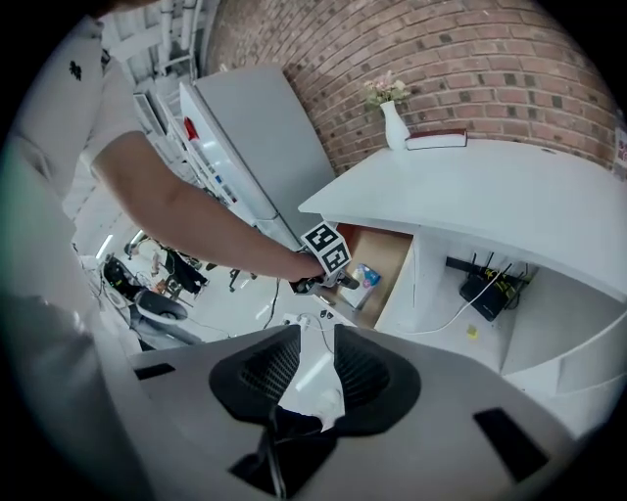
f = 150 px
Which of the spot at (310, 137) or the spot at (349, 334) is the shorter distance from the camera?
The spot at (349, 334) is nearer the lens.
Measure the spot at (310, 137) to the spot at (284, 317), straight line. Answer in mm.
The distance is about 1345 mm.
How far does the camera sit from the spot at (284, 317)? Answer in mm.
Looks like 1154 mm.
